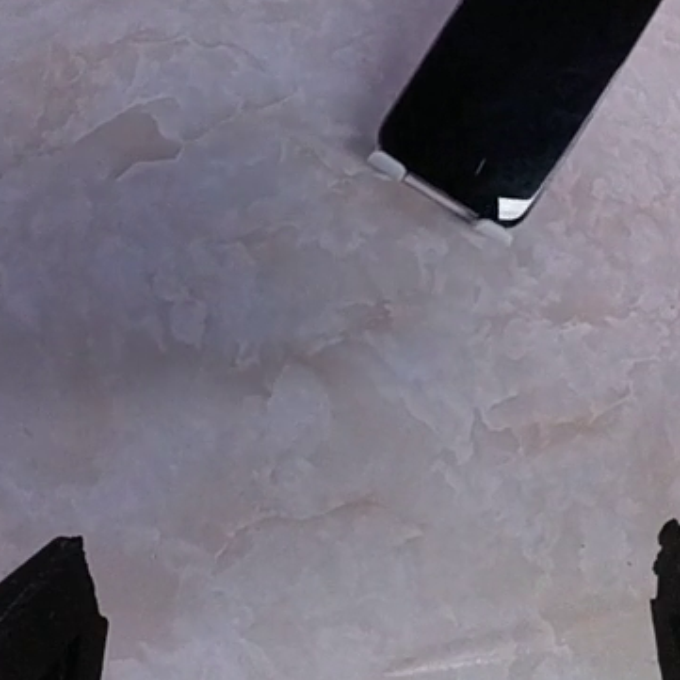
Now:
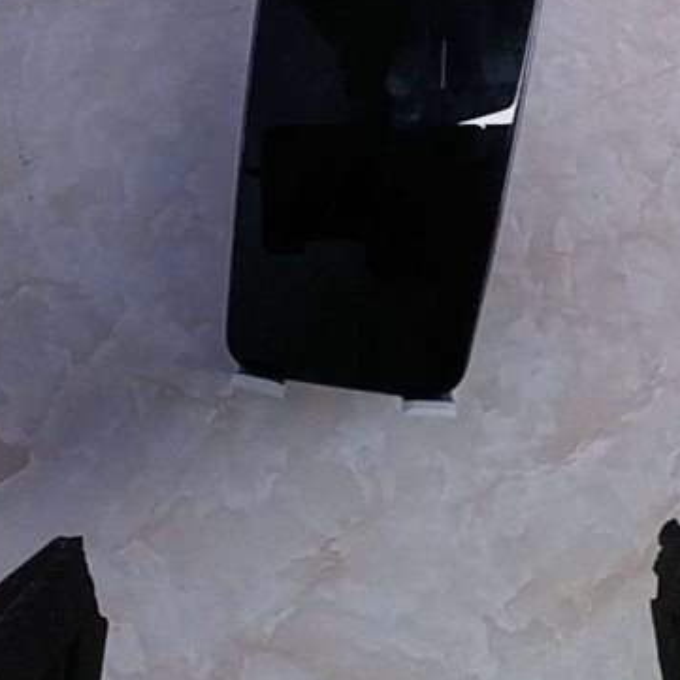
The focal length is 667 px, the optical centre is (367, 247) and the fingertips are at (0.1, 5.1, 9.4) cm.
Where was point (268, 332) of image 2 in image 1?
[414, 132]
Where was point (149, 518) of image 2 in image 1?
[257, 231]
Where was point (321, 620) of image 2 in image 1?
[357, 357]
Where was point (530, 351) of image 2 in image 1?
[558, 244]
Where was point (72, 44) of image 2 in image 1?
out of view
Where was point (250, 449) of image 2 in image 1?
[353, 216]
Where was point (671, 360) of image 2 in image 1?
[646, 300]
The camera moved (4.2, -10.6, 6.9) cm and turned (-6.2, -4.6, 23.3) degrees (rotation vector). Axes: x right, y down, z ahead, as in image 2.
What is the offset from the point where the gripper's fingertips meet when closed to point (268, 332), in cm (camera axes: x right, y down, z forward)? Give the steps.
Same point in image 1: (414, 132)
Lens distortion: small
Corrected for the turn = (414, 132) rotated by (6.2, 4.6, -23.3) degrees = (403, 36)
Parallax in y = 36 − 332 = -296 px
Pixels from centre = 36 − 247 = -211 px
Depth = (focal length × move down − pixels from centre × move ahead) / parallax = (667 × (-10.6) − (-211) × 6.9) / (-296) = (-7070.2 − (-1455.9)) / (-296) = -5614.3 / (-296) = 19.0 cm
Right of the camera = (x − centre x) × depth / focal length = (268 − 367) × 19.0 / 667 = -2.8 cm
Down from the camera = (y − centre y) × depth / focal length = (332 − 247) × 19.0 / 667 = 2.4 cm
From the fingertips = (right, down, depth) − fingertips = (-2.8, 2.4, 19.0) − (0.1, 5.1, 9.4) = (-2.9, -2.7, 9.6) cm
Between the fingers? no
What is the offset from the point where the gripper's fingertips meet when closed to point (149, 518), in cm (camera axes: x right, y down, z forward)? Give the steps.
Same point in image 1: (257, 231)
Lens distortion: too large to triangulate
Depth ≈ 19.1 cm
Right of the camera ≈ -6.9 cm
Down from the camera ≈ 8.6 cm
From the fingertips = (right, down, depth) − fingertips = (-6.9, 8.6, 19.1) − (0.1, 5.1, 9.4) = (-7.0, 3.5, 9.7) cm
Between the fingers? no
